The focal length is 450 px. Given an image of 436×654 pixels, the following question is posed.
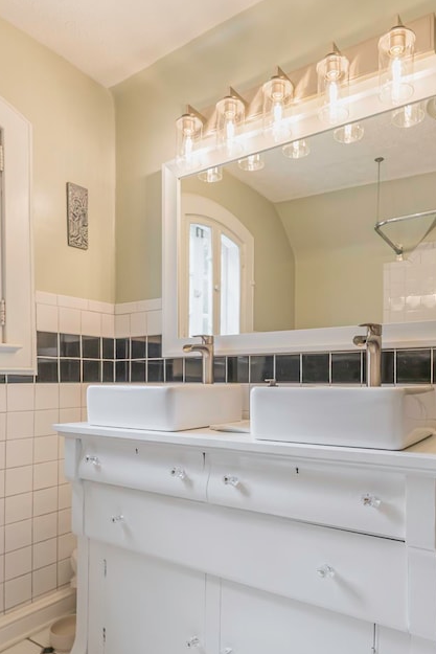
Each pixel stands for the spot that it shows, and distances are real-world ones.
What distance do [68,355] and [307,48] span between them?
1508 millimetres

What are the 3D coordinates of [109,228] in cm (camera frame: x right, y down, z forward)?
(-50, -45, 225)

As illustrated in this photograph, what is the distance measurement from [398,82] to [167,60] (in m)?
1.08

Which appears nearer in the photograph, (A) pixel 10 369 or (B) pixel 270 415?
(B) pixel 270 415

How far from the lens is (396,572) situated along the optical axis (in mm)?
825

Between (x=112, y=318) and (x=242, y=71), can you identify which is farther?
(x=112, y=318)

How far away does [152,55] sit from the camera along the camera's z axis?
2.10 metres

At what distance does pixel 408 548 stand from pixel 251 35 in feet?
6.05

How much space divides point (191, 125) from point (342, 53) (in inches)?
24.7

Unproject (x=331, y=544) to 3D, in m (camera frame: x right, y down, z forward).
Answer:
(0.25, 0.48, 0.91)

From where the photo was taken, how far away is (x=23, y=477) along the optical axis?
1817mm

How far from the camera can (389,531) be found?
84 centimetres

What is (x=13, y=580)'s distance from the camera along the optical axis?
1736 millimetres

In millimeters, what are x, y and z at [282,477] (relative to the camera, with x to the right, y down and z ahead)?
(153, 355, 997)

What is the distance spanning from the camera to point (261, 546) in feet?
3.35

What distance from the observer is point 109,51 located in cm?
209

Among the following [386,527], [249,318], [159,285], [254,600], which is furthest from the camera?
[159,285]

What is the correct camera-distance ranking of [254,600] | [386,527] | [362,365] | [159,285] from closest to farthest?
[386,527] → [254,600] → [362,365] → [159,285]

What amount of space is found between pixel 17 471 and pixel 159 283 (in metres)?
0.97

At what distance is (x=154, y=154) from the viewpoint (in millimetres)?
2118

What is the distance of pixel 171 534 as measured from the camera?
3.95 feet

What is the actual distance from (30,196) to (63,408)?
88cm

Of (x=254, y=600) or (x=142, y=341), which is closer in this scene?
(x=254, y=600)
